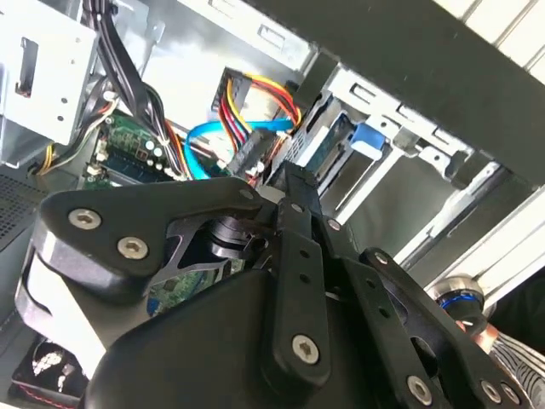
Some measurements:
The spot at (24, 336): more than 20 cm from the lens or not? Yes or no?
yes

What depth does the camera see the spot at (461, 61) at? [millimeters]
approximately 136 mm

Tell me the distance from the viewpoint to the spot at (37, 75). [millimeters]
approximately 155 mm

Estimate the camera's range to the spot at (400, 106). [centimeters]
approximately 15.1 cm

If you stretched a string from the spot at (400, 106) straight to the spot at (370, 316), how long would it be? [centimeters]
approximately 10.6 cm

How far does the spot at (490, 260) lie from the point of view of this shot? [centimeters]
approximately 42.1 cm

